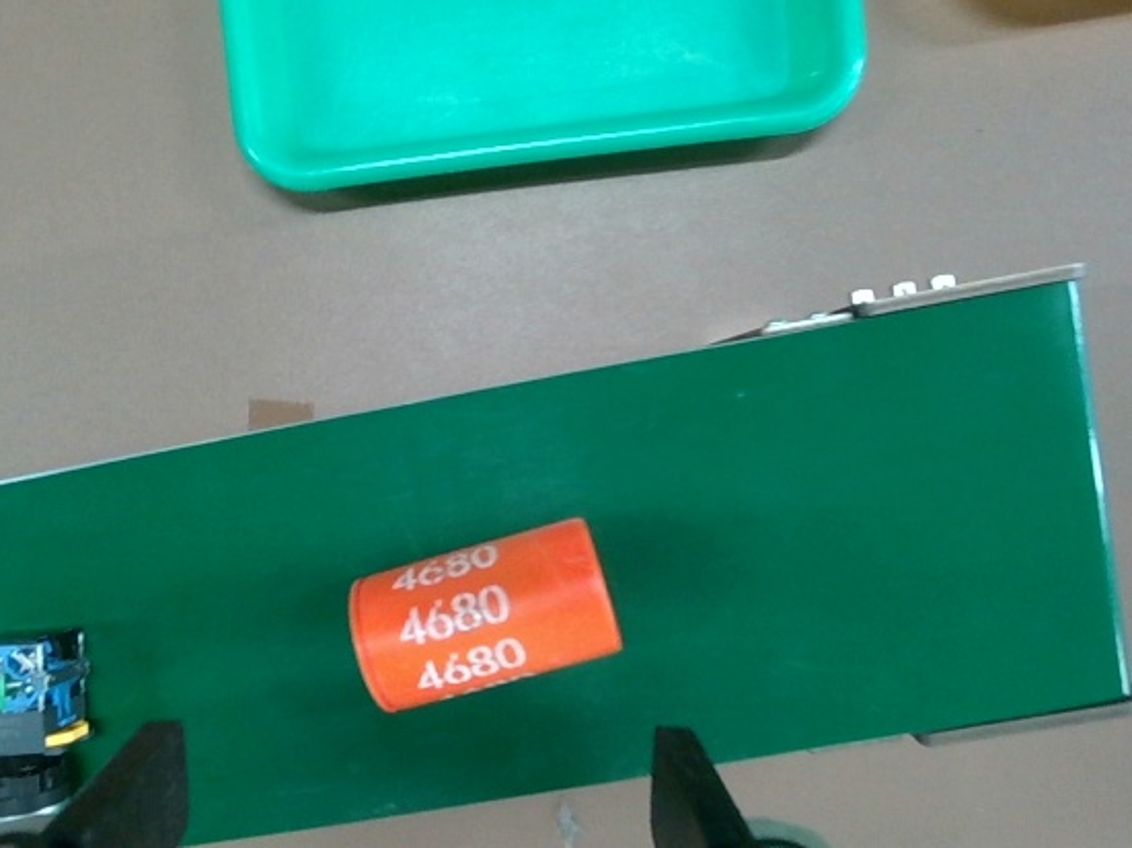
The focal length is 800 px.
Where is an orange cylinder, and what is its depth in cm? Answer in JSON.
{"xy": [479, 614], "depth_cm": 20.3}
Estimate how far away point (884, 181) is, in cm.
33.6
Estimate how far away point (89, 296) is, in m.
0.356
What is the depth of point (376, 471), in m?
0.284
